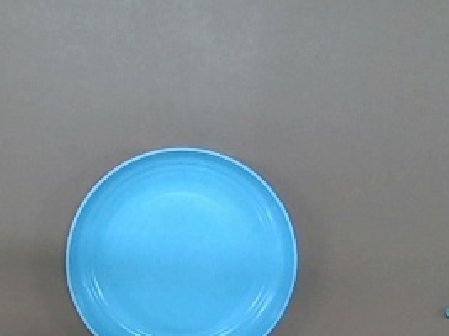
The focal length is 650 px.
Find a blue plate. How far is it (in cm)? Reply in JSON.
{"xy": [180, 241], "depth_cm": 56.8}
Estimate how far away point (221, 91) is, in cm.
55.0
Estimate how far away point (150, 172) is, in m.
0.552
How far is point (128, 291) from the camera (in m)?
0.576
